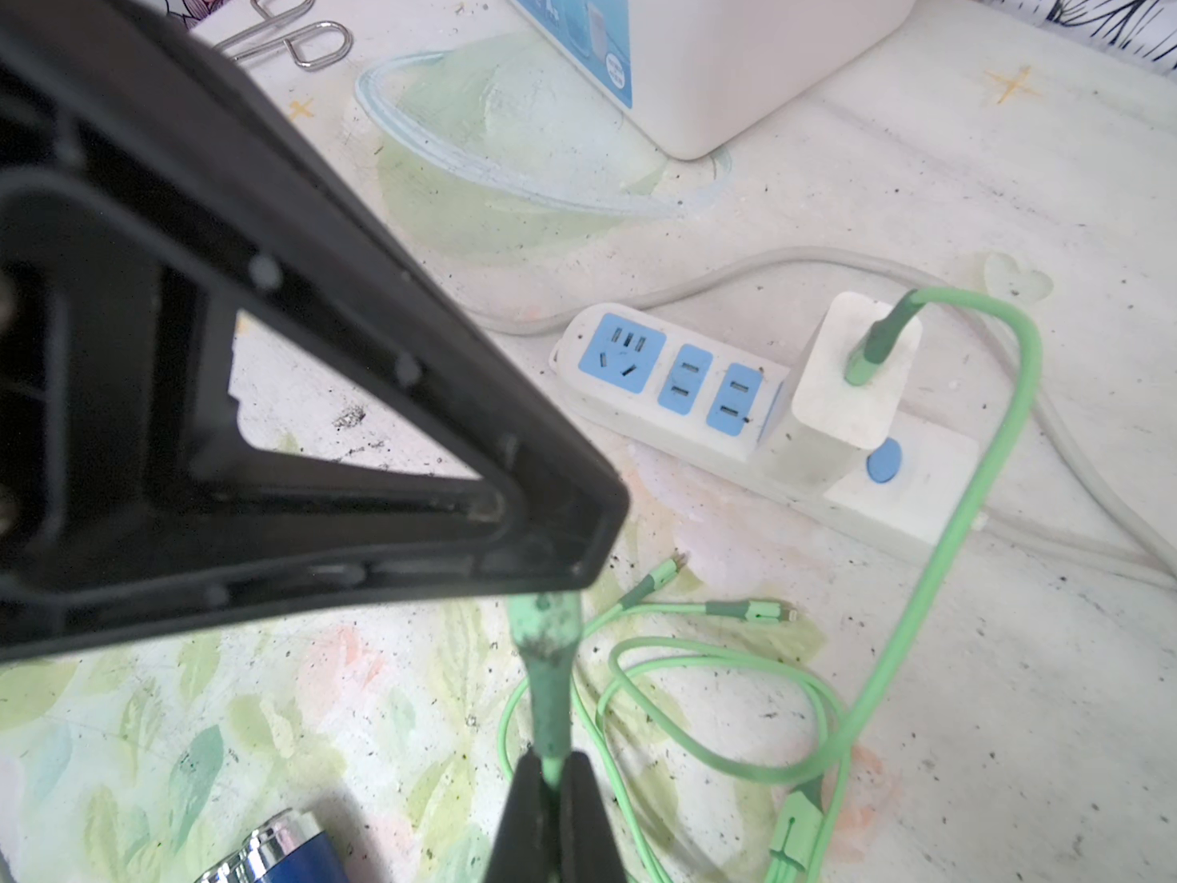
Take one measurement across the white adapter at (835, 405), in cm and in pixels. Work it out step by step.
Actual span: about 17.4 cm
Endpoints: (608, 304), (974, 467)
Apparent span = sqrt((974 - 608)^2 + (467 - 304)^2) = 401 px
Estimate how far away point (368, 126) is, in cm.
37.3
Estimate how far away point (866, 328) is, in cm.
19.1
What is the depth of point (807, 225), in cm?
30.8
